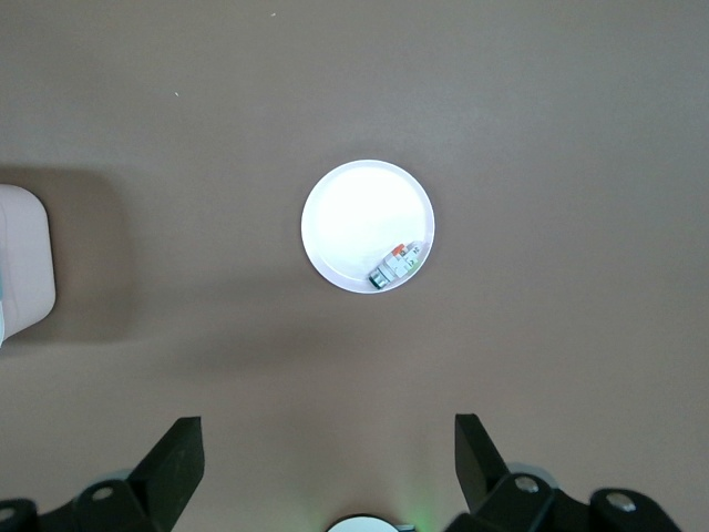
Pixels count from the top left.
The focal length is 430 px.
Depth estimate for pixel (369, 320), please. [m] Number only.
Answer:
0.634
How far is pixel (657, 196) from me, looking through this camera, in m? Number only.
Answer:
0.605
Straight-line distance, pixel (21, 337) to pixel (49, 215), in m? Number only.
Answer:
0.192
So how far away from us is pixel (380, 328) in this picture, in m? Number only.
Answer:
0.636
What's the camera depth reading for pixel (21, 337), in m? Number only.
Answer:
0.635
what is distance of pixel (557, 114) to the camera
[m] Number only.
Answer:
0.586
